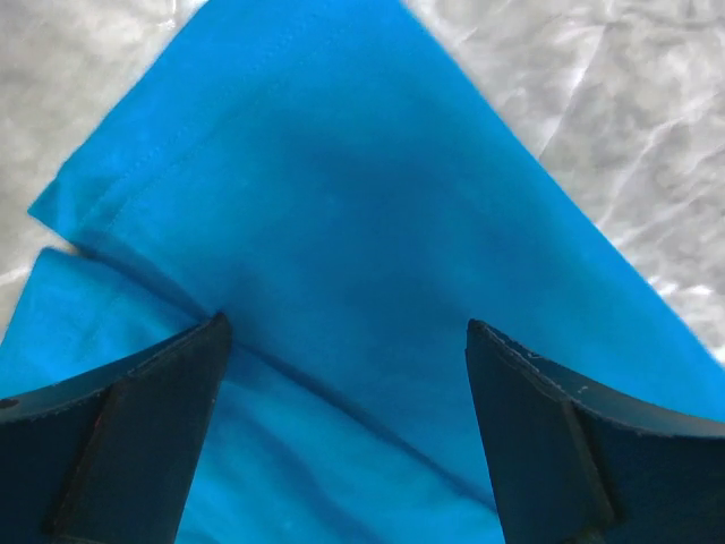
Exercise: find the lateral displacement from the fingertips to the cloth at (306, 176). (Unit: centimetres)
Left by 1.1 cm
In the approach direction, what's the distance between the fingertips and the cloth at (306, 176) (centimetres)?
2.7 cm
